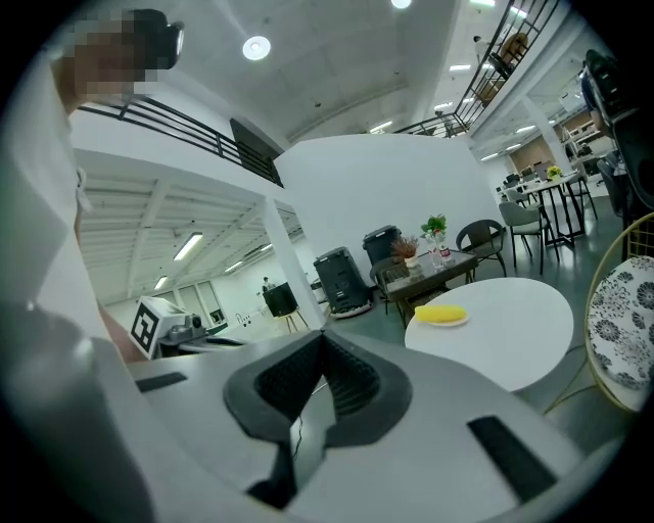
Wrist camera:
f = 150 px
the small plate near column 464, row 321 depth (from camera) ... 0.34 m
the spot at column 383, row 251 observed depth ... 2.17 m
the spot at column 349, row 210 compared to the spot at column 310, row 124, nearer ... the spot at column 349, row 210
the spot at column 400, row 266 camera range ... 1.40 m
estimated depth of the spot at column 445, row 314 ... 0.40 m
